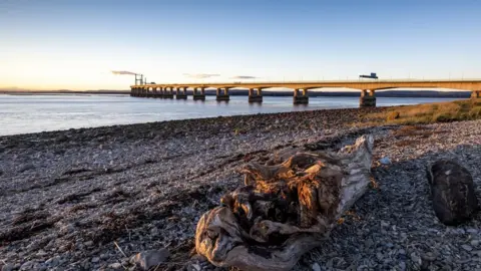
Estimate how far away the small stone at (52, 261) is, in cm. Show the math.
Endpoints: (45, 264), (60, 258)
Physical span ≈ 22.0 cm
Span in pixels = √((60 - 45)² + (264 - 258)²) = 16 px
Focal length ≈ 350 px
Depth = focal length · physical span / span in pixels = 350 · 22.0 / 16 = 481.2 cm
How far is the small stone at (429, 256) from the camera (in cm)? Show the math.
Endpoints: (421, 254), (436, 257)
Physical span ≈ 19.4 cm
Span in pixels = √((436 - 421)² + (257 - 254)²) = 15 px
Depth = focal length · physical span / span in pixels = 350 · 19.4 / 15 = 452.7 cm
